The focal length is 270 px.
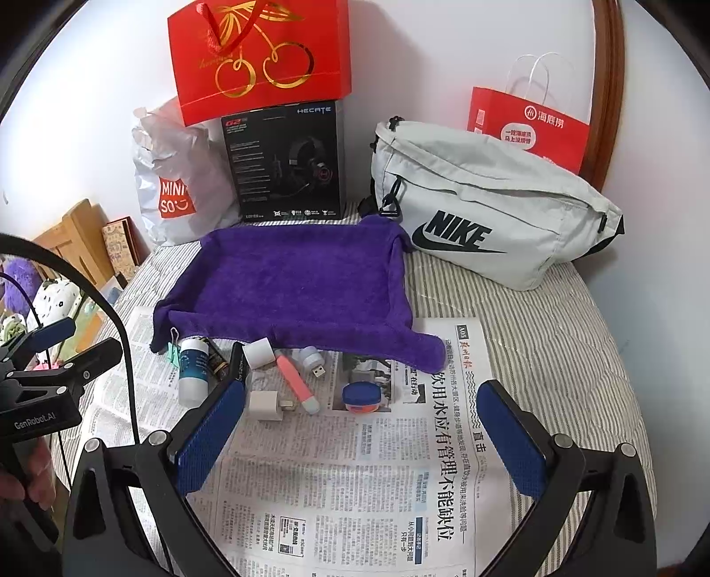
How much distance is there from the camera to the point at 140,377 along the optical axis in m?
0.276

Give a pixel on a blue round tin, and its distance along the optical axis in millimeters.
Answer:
(362, 396), 242 millimeters

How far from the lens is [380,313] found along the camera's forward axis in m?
0.345

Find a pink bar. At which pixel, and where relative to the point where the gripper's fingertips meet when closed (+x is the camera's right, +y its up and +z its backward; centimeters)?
[296, 382], offset (-6.9, -4.7, -14.4)

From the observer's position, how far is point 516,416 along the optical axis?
7.5cm

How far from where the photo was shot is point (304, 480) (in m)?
0.205

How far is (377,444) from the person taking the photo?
235mm

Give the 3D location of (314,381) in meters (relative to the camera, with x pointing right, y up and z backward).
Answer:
(-0.051, -0.086, -0.288)

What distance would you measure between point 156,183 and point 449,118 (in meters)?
0.586

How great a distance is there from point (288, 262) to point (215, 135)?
34.6 cm

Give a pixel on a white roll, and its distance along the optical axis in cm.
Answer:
(260,352), 28.4 cm

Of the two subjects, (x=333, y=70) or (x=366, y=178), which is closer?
(x=333, y=70)

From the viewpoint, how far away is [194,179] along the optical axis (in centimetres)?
37.6

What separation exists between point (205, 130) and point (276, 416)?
0.543 metres

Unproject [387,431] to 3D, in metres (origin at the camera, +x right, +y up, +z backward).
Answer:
(0.026, -0.127, -0.248)

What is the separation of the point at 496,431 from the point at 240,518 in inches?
9.46

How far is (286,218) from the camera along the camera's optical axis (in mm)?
519

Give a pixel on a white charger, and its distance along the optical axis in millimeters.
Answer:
(267, 405), 240 millimeters

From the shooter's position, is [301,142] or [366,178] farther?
[366,178]

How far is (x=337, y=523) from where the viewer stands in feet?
0.595

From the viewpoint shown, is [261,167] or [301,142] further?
[261,167]
